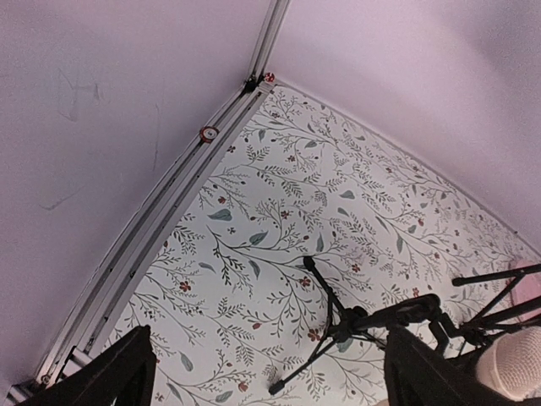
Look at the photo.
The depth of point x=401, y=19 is 0.428 m.
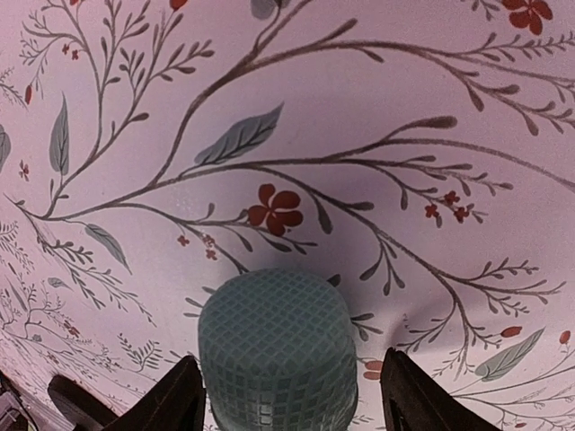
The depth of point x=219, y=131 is 0.081 m.
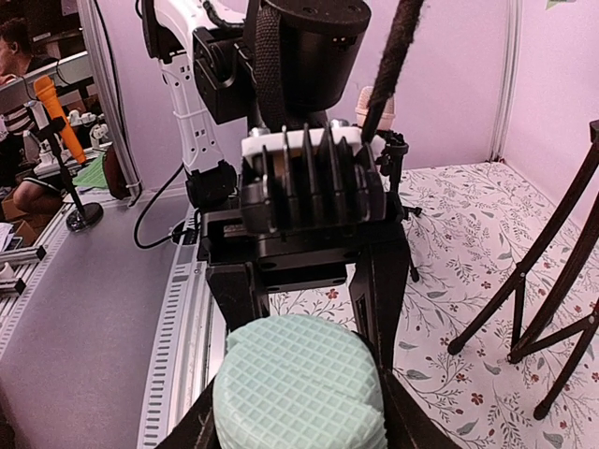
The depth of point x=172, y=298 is 0.479 m.
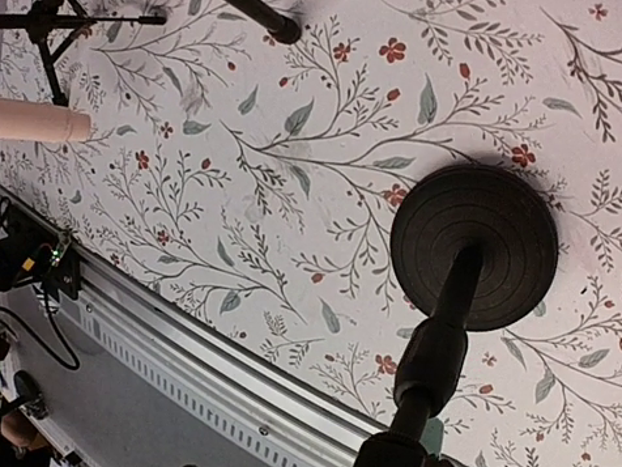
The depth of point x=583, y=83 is 0.218 m.
